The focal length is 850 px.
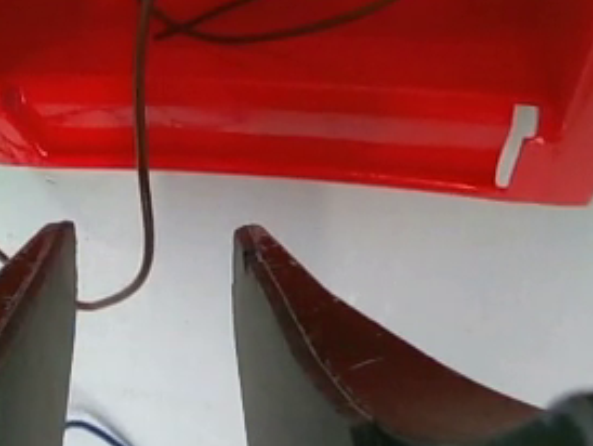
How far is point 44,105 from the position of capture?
6.13 inches

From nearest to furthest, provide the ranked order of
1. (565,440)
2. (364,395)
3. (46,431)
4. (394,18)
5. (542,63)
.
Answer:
(565,440) → (364,395) → (46,431) → (542,63) → (394,18)

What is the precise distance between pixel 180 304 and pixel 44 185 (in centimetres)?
4.6

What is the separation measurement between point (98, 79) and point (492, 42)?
2.96 inches

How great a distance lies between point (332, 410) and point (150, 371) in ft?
0.501

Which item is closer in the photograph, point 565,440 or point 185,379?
point 565,440

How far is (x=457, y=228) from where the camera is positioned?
0.647 ft

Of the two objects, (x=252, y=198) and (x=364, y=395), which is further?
(x=252, y=198)

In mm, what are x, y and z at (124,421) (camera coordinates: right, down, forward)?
(-45, 52, 223)

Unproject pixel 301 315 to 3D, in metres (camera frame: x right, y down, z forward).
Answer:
(0.000, 0.011, 0.102)

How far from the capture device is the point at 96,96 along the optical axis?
15.4 cm

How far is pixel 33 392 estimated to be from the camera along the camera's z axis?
0.310 ft

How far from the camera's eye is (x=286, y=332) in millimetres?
96

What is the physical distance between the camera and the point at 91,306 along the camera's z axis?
0.708 ft

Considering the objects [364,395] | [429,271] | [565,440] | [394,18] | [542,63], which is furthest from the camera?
[429,271]

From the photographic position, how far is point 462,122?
0.146 metres

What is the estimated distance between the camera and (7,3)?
15.5 centimetres

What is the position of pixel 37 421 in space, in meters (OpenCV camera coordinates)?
(-0.030, 0.023, 0.098)

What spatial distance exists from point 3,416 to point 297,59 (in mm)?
102

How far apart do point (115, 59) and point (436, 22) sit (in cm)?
6.7

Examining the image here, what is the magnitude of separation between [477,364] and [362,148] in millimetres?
73

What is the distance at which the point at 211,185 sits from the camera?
0.203 meters

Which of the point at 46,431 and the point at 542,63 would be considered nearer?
the point at 46,431
